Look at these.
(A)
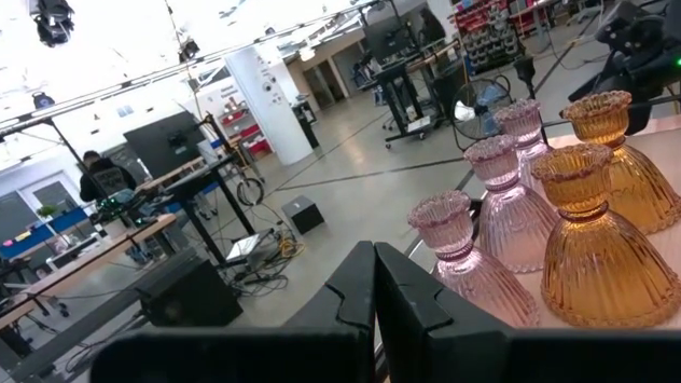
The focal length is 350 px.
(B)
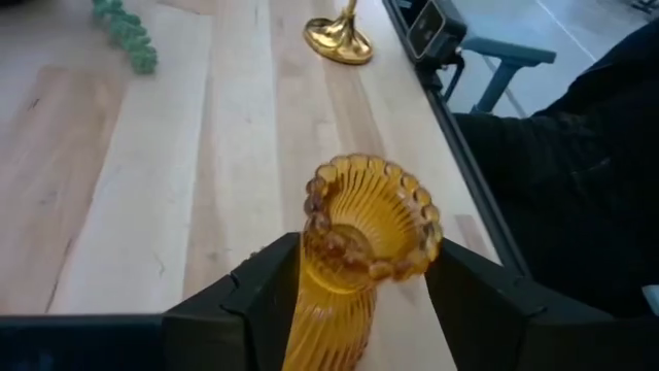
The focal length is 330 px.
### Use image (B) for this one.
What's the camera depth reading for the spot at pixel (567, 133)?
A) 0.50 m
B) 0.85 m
A) 0.50 m

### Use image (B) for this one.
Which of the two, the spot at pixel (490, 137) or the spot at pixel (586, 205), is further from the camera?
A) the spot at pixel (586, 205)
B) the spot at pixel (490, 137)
B) the spot at pixel (490, 137)

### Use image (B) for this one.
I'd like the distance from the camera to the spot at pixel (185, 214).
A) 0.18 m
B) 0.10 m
A) 0.18 m

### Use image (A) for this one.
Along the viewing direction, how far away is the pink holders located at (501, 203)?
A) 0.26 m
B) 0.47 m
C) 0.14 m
A) 0.26 m

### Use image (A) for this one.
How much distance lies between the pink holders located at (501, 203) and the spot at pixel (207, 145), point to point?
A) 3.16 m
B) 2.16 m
A) 3.16 m

